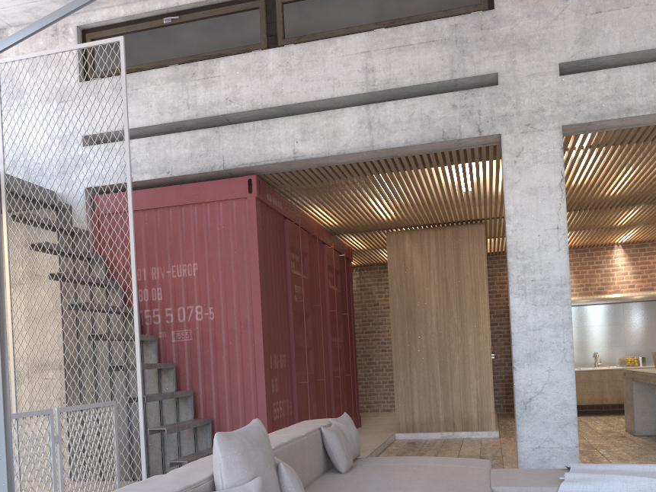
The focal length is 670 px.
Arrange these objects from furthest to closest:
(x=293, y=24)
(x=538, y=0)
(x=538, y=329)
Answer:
(x=293, y=24), (x=538, y=0), (x=538, y=329)

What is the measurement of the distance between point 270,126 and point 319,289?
246 cm

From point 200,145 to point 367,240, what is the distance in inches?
190

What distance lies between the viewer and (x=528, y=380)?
19.6 ft

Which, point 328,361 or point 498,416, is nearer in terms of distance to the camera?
point 328,361

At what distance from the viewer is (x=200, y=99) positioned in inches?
282

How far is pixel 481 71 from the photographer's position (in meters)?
6.51

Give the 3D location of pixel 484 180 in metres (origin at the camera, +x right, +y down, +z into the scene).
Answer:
(1.81, -0.73, 8.01)

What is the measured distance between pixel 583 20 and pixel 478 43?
0.91m

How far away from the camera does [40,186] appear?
7.19m

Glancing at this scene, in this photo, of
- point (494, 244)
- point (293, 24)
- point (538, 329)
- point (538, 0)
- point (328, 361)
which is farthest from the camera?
point (494, 244)

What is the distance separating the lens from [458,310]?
10.0 meters

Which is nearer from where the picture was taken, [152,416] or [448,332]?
[152,416]

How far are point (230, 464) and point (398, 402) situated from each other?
764cm

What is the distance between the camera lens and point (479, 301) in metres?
9.99

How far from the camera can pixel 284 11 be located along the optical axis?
23.6ft

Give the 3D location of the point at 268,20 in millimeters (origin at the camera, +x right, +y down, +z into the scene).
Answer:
(-601, -2227, 7206)

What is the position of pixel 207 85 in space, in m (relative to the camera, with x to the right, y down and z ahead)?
(-1.23, -1.60, 7.17)

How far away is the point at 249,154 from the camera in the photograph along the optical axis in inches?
273

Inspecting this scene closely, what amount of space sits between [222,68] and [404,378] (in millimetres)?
5274

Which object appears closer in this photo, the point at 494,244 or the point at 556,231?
the point at 556,231

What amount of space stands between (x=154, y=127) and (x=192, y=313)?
78.8 inches

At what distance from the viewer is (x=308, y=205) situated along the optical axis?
8.76m
